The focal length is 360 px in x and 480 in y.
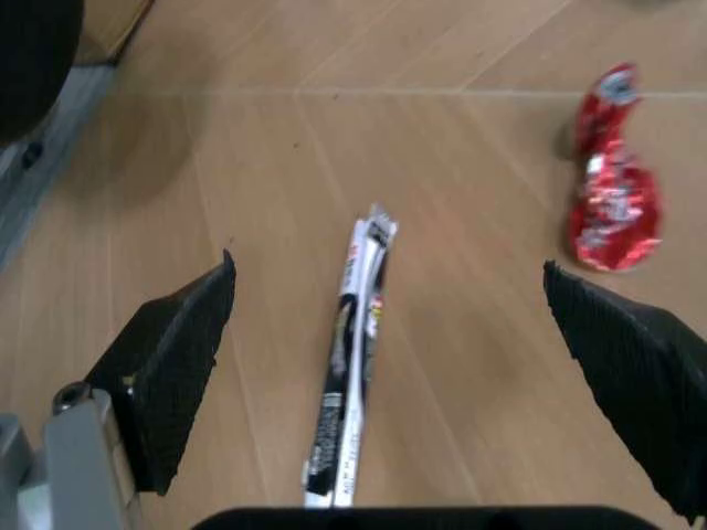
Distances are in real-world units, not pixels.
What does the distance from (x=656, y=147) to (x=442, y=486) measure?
0.267 m

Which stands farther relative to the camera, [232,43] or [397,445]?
[232,43]

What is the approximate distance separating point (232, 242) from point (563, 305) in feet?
1.202

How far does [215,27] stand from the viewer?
0.582 meters

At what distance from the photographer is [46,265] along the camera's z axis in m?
0.524

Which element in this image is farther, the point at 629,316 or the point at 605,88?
the point at 605,88

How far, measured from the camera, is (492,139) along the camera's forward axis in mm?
343

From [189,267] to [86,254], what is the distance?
7.74 inches

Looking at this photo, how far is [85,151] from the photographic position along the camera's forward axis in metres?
0.592

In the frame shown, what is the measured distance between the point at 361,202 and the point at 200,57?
375 millimetres

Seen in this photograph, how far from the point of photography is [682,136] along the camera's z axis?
0.938ft

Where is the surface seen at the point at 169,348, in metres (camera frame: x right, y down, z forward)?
(-0.041, 0.014, 0.081)

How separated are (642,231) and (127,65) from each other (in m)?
0.763

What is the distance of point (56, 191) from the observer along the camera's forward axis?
583mm

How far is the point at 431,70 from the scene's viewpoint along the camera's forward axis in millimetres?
397

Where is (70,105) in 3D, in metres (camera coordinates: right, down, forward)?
(-0.519, -0.225, 0.657)

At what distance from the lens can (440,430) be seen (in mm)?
279

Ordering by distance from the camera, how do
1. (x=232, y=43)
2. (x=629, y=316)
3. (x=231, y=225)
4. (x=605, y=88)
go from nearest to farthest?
1. (x=629, y=316)
2. (x=605, y=88)
3. (x=231, y=225)
4. (x=232, y=43)

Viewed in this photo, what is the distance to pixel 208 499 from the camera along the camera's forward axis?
324 millimetres

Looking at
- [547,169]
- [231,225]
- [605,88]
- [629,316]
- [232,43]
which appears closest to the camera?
[629,316]

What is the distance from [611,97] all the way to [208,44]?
0.552 m

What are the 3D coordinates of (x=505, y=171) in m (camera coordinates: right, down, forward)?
(0.142, -0.066, 0.329)

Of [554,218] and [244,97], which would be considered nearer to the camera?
[554,218]
